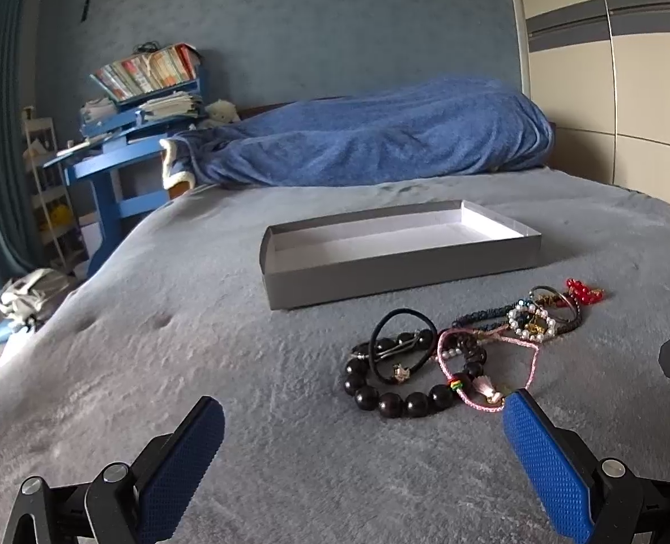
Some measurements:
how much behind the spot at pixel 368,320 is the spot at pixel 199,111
Close to 127.1 centimetres.
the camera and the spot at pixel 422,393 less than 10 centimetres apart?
No.
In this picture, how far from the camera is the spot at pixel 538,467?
It's roughly 7.3 centimetres from the lens.
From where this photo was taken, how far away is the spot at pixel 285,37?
Roughly 160.9 centimetres.
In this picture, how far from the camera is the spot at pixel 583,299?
It's 25.5 centimetres away.
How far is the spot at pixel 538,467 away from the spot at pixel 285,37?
About 207.9 centimetres, straight-line.
